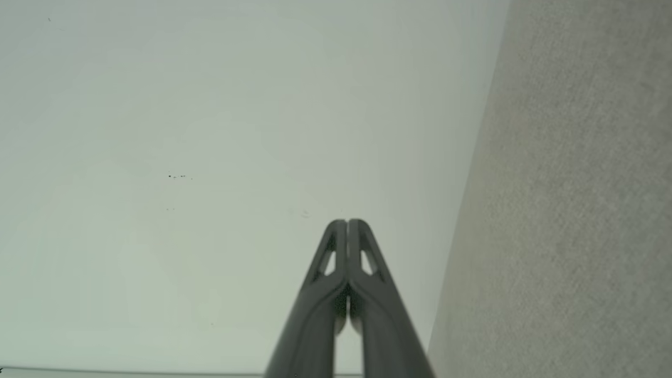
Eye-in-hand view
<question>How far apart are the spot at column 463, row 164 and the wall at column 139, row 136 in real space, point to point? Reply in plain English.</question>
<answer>Roughly 589 millimetres.</answer>
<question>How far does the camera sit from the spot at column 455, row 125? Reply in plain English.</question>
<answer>It's 617 millimetres away.</answer>
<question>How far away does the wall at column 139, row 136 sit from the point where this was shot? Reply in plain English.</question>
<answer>The depth is 623 millimetres.</answer>
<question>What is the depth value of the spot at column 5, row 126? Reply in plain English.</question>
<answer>607 millimetres.</answer>
